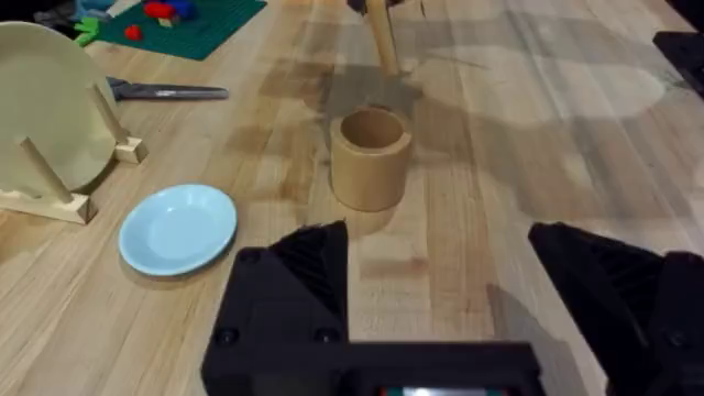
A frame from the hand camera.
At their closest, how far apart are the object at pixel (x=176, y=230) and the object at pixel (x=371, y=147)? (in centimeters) 7.2 centimetres.
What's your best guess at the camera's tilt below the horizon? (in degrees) 48°.
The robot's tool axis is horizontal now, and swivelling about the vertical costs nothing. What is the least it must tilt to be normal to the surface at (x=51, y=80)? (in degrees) 15°.
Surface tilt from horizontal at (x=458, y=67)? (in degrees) 0°.
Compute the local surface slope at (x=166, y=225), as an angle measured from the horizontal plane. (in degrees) 4°.
